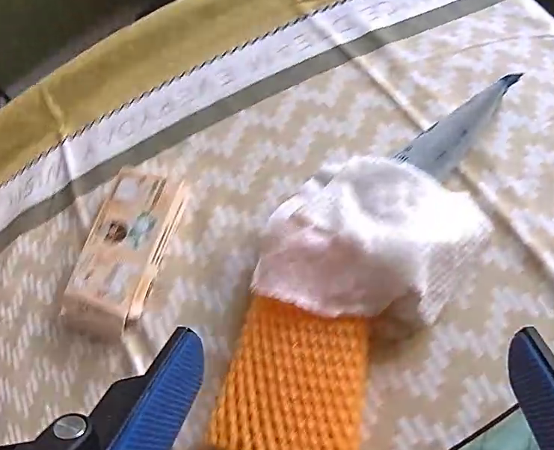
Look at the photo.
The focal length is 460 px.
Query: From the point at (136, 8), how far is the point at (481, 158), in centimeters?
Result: About 177.6 centimeters.
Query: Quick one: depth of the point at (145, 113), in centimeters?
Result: About 36.8 centimeters.
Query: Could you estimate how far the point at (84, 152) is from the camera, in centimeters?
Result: About 36.3 centimeters.
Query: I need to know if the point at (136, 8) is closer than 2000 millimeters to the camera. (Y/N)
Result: Y.
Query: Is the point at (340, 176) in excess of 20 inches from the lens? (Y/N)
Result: N.
